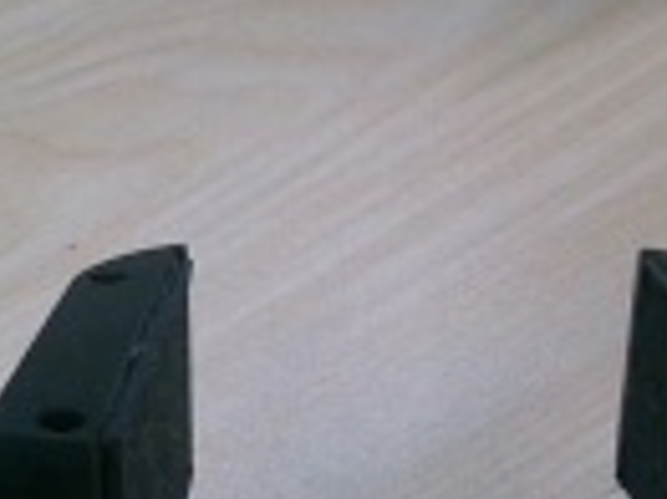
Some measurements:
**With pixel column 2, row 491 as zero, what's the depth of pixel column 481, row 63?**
About 0.127 meters.

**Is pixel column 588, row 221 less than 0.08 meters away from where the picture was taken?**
No.

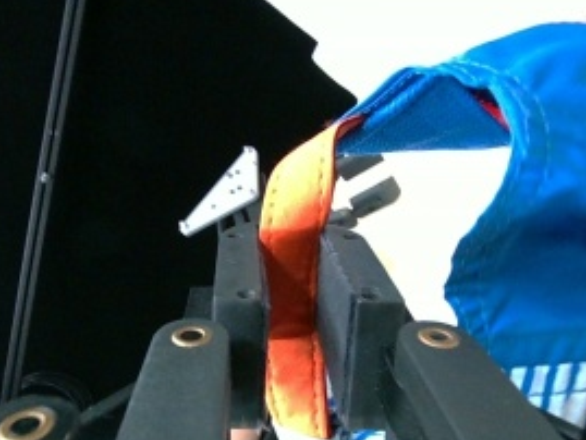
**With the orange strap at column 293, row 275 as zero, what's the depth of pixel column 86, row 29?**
About 0.931 meters.

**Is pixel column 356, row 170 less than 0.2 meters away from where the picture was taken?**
No.

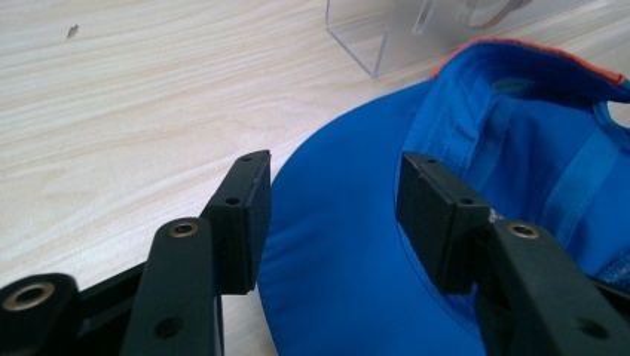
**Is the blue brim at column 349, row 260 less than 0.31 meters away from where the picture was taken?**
Yes.

